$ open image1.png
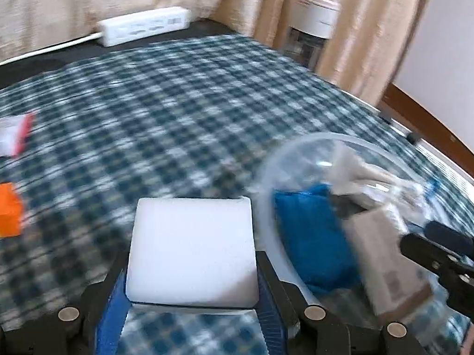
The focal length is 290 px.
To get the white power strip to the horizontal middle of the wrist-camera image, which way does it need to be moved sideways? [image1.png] Right.
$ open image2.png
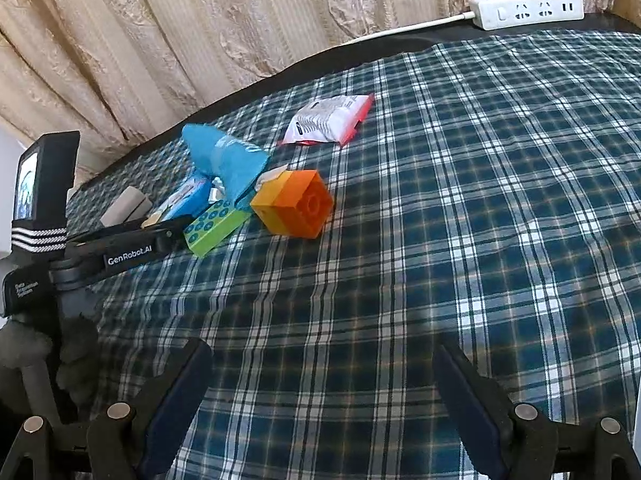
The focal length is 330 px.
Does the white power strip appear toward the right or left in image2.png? Right.
